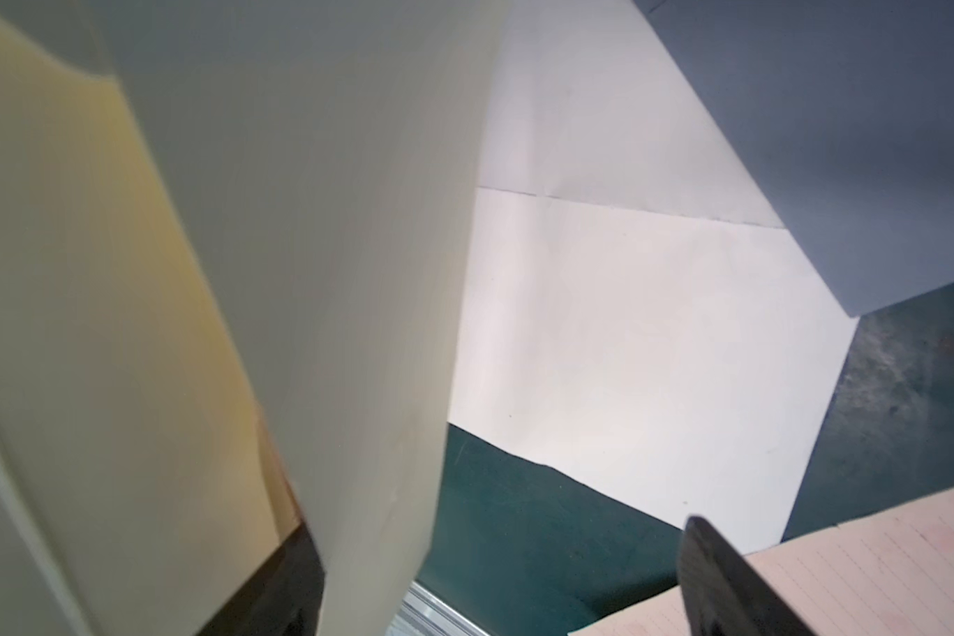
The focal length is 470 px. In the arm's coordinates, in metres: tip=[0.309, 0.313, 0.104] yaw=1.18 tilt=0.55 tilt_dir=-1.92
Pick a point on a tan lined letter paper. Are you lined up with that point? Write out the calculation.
Tan lined letter paper: at (945, 592)
Spot straight below the gripper: (635, 327)
Offset right in the image ≈ 0.106 m
Offset up in the image ≈ -0.059 m
Image right, in the arm's axes = (cos(yaw), sin(yaw)) = (cos(1.18), sin(1.18)) = (0.381, 0.925)
Image up, in the arm's axes = (-sin(yaw), cos(yaw)) = (-0.925, 0.381)
Move = offset right * image right + offset up * image up = 0.106 * (0.381, 0.925) + (-0.059) * (-0.925, 0.381) = (0.095, 0.076) m
Target = tip + move = (0.309, 0.313) + (0.095, 0.076) = (0.404, 0.389) m
Distance to move = sqrt(0.095^2 + 0.076^2) = 0.122 m
Lined up (within 0.02 m)? 0.122 >= 0.02, so no
